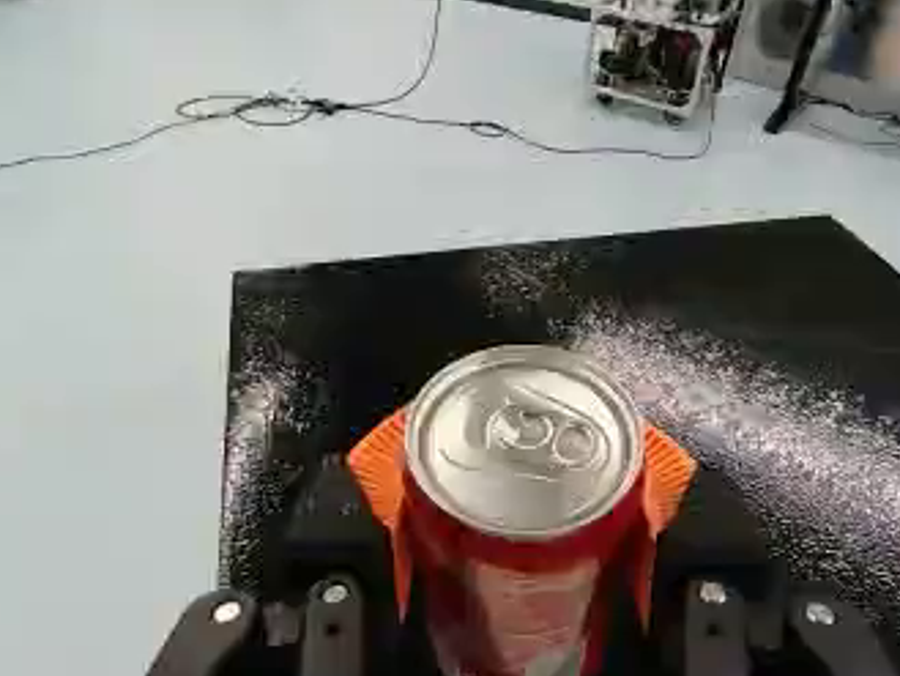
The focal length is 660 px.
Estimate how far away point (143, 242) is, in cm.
174.7
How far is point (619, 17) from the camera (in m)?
2.731
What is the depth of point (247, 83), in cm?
264.9
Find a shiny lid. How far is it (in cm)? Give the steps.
Position in the image: (523, 439)
Edge pixels: (406, 442), (641, 442)
Span in pixels = 641 - 406 = 235 px
Real span ~ 5.8 cm
Depth = focal length * real span / span in pixels = 660 * 5.8 / 235 = 16.3 cm
